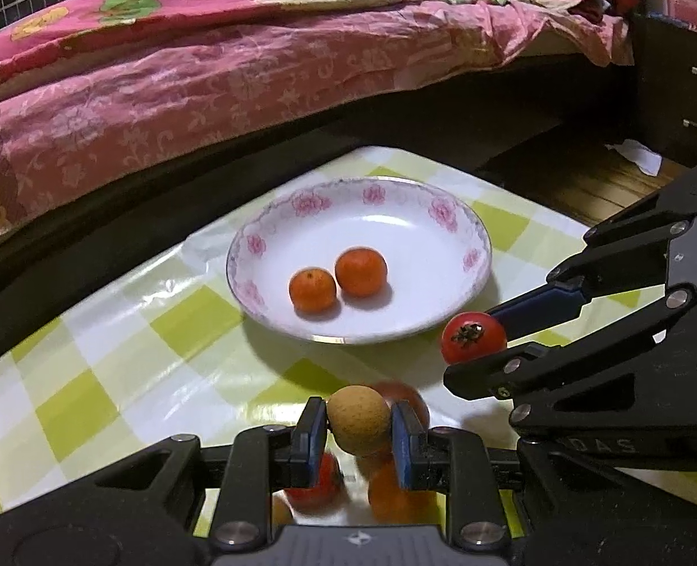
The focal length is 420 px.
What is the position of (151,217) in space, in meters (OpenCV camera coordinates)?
(-0.169, -0.058, 0.328)

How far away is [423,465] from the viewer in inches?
3.97

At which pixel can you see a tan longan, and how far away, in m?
(358, 419), 0.143 m

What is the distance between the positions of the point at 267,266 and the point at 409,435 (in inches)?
8.25

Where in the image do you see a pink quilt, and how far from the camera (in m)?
[187,79], 0.315 m

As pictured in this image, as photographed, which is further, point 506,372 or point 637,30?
point 637,30

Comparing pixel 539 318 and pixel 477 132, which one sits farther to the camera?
pixel 477 132

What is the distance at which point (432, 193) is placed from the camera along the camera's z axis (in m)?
0.323

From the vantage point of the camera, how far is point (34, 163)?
0.825 feet

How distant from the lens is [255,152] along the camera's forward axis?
380mm

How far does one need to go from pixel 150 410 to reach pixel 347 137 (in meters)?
0.340

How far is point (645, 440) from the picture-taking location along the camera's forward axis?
0.072 m

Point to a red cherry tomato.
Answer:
(472, 336)

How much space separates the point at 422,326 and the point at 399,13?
0.436 meters

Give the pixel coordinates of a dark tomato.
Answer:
(409, 399)

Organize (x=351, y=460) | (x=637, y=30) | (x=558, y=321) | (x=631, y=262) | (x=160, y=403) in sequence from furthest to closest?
1. (x=637, y=30)
2. (x=160, y=403)
3. (x=351, y=460)
4. (x=558, y=321)
5. (x=631, y=262)

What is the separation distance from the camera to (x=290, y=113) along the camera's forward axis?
15.45 inches

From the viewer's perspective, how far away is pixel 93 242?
29.7 cm

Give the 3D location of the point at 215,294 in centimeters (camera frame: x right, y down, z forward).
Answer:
(-9.9, 0.8, 30.2)

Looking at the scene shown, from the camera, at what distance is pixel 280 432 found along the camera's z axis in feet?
0.365

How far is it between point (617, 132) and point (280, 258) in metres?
1.418
